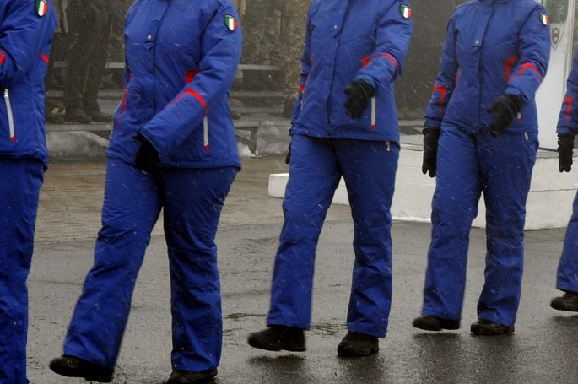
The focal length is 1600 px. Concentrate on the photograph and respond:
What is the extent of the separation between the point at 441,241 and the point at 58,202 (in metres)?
5.03

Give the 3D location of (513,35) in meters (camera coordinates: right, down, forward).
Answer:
(1.16, -0.81, 8.22)

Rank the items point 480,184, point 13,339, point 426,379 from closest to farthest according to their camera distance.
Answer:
point 13,339 → point 426,379 → point 480,184

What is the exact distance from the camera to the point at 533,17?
825cm

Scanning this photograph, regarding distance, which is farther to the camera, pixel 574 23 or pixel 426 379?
pixel 574 23

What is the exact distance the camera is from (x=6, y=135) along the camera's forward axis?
5.89 meters

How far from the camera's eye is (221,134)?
6.61 meters

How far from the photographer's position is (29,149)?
19.5 ft

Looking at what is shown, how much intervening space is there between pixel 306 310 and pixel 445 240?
3.46ft

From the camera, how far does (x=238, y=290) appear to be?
9.28m

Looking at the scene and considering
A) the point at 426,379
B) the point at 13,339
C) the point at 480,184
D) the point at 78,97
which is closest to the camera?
the point at 13,339

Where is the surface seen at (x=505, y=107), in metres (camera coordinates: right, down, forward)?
(1.08, -0.42, 7.90)

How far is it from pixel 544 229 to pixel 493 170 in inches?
183

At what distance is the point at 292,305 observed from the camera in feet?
24.2

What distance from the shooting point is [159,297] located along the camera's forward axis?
881cm

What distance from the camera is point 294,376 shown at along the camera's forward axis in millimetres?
6968

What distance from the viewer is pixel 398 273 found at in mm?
10101

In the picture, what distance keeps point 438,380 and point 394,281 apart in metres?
2.85

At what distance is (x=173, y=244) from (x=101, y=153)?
8775 millimetres

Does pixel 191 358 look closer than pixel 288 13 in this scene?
Yes

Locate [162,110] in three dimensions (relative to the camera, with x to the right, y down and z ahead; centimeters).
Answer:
(-52, -33, 653)

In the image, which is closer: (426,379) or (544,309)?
(426,379)

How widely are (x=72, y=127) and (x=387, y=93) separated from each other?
7.85 m
